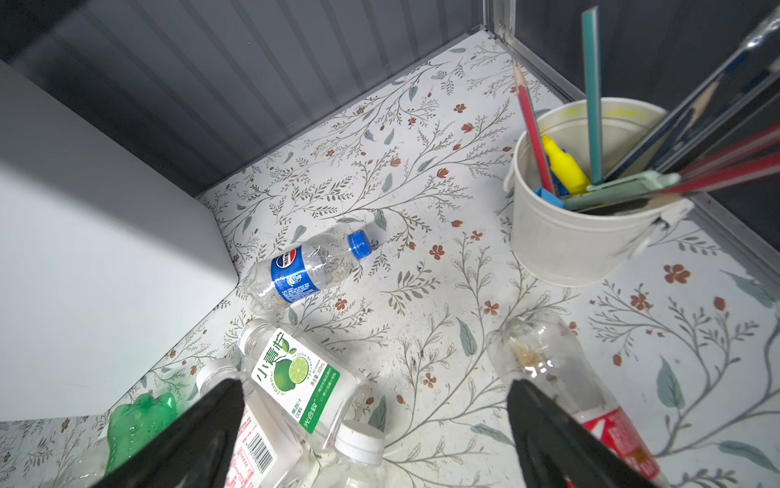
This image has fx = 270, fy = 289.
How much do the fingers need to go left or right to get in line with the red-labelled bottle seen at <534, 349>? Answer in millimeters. 125 mm right
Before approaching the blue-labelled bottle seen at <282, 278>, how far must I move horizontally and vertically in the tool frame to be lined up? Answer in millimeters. 101 mm left, then 89 mm down
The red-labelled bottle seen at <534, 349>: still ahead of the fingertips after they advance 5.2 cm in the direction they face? yes
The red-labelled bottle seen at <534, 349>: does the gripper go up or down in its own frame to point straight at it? down
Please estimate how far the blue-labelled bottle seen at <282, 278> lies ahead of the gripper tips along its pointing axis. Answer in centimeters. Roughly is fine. 20 cm
